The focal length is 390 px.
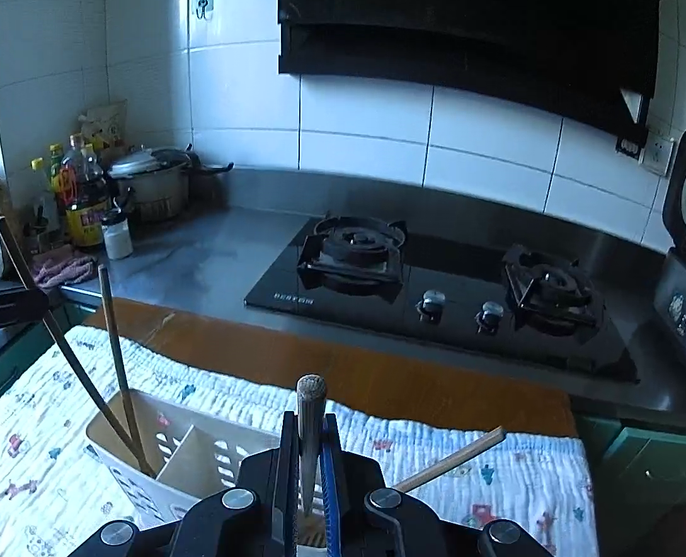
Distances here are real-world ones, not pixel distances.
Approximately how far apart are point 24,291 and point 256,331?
0.42m

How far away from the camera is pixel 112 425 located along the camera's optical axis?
0.24m

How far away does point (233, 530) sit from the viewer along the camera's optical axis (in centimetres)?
6.0

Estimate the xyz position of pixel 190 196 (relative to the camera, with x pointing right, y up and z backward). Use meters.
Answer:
(-0.449, 0.258, -1.086)

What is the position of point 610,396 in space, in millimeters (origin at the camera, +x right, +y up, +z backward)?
(453, -176, -513)

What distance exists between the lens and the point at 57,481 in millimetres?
295

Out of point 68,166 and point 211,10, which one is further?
point 211,10

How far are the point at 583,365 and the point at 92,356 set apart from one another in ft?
2.63

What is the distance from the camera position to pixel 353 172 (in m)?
0.99

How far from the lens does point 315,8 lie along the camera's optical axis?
71.9 cm

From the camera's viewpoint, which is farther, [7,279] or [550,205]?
[550,205]

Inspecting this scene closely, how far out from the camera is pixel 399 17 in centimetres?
69.6

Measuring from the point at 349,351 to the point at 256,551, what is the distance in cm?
49.6

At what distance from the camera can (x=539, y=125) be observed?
814 millimetres

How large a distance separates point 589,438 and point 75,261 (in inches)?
42.31

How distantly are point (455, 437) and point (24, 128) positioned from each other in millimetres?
1173

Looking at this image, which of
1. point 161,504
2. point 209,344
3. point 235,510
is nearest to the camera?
point 235,510

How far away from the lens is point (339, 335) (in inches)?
23.71

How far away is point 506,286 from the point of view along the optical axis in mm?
787

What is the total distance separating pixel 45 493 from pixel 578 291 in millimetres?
933

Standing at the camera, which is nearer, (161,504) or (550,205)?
(161,504)

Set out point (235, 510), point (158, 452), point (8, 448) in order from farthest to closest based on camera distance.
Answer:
point (8, 448)
point (158, 452)
point (235, 510)

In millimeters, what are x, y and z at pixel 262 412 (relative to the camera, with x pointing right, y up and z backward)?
(-92, -155, -425)
